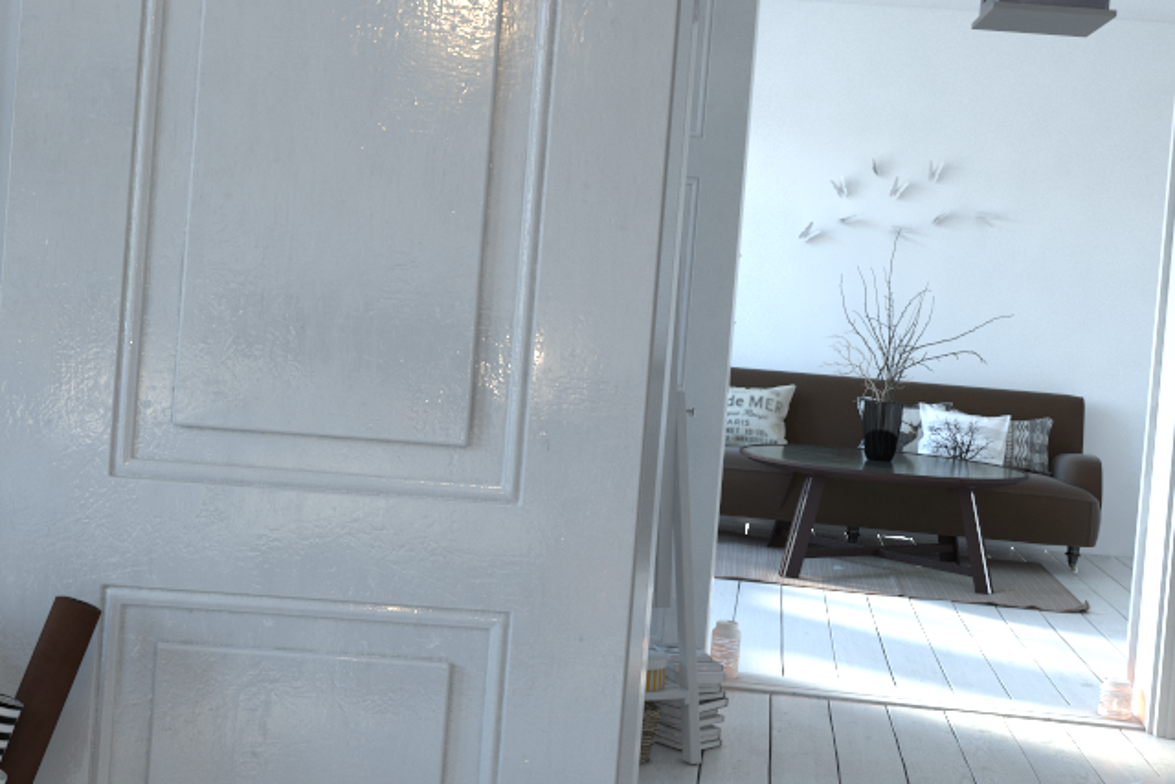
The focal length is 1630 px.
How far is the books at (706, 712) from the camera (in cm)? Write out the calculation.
Endpoints: (645, 706), (726, 699)
Real size ≈ 20.9 cm
Size in pixels = √((726 − 645)² + (706 − 699)²) = 81 px
Distance = focal length × real size / size in pixels = 1630 × 20.9 / 81 = 420.6 cm
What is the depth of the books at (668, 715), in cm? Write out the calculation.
Endpoints: (646, 715), (724, 720)
Real size ≈ 20.2 cm
Size in pixels = √((724 − 646)² + (720 − 715)²) = 78 px
Distance = focal length × real size / size in pixels = 1630 × 20.2 / 78 = 422.1 cm
